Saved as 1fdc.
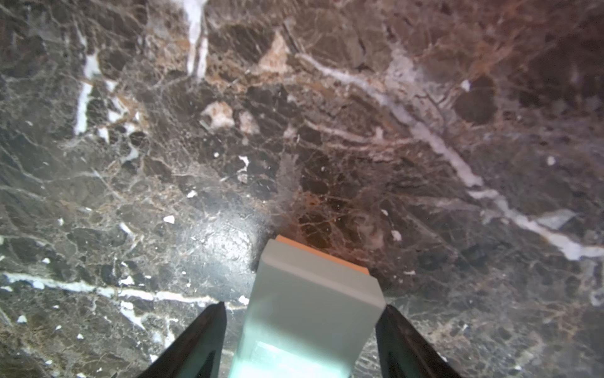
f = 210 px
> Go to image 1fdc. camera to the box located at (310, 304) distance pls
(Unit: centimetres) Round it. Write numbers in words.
eight centimetres
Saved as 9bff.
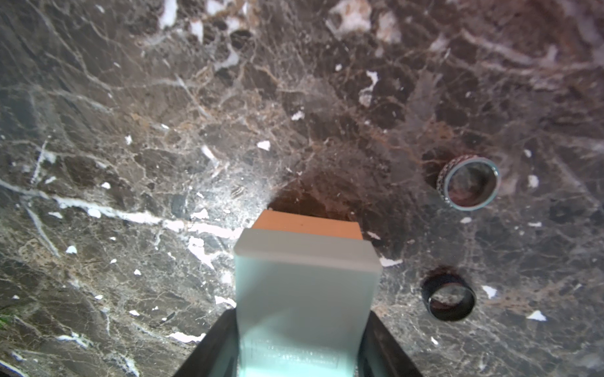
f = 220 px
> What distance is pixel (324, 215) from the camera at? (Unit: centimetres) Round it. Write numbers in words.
eleven centimetres
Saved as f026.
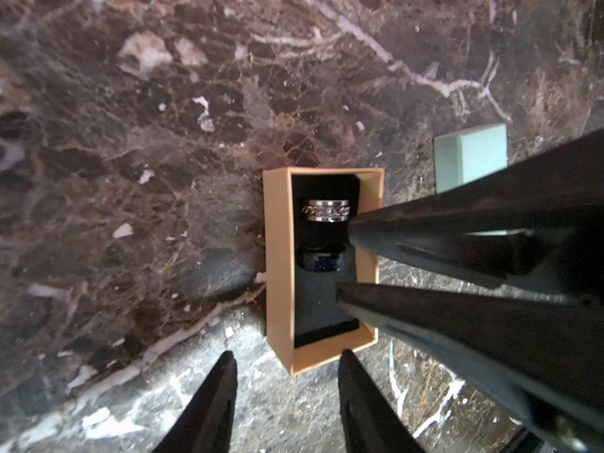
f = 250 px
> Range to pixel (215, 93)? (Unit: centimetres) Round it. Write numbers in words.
ten centimetres
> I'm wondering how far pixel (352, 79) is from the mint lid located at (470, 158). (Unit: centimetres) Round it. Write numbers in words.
nine centimetres
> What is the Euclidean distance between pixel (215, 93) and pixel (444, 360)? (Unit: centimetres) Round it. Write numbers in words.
eleven centimetres
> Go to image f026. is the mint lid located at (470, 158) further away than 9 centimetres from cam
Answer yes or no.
yes
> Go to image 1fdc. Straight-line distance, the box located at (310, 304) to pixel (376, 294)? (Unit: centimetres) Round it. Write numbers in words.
three centimetres
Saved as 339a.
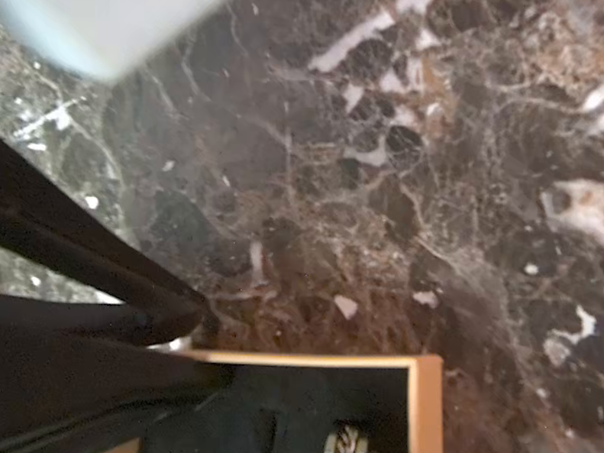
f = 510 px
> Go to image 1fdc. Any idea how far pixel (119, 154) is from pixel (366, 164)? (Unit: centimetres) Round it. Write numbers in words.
twelve centimetres
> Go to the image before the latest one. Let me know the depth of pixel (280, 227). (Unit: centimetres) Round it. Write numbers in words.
ten centimetres
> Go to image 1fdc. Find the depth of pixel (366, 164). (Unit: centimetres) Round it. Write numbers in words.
ten centimetres
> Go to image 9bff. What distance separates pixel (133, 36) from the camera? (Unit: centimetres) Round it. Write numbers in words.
ten centimetres
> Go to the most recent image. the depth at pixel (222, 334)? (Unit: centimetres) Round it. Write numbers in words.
fourteen centimetres
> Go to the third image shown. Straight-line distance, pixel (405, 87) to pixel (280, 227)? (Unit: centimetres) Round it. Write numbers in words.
eleven centimetres
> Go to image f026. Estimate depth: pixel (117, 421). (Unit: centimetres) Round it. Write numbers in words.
ten centimetres
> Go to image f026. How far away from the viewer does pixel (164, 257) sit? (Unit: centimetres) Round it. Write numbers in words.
ten centimetres
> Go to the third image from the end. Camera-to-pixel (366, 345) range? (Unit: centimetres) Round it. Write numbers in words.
eight centimetres
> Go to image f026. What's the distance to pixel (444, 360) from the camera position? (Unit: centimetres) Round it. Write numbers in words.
eight centimetres
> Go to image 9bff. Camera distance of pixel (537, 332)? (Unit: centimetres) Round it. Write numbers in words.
twelve centimetres
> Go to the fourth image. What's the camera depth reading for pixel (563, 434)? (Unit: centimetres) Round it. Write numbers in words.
ten centimetres
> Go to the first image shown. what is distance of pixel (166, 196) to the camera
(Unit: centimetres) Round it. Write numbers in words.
eleven centimetres
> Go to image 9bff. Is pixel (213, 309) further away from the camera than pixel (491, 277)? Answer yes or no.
yes
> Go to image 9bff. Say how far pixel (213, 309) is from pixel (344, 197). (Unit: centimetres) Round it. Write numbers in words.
eleven centimetres
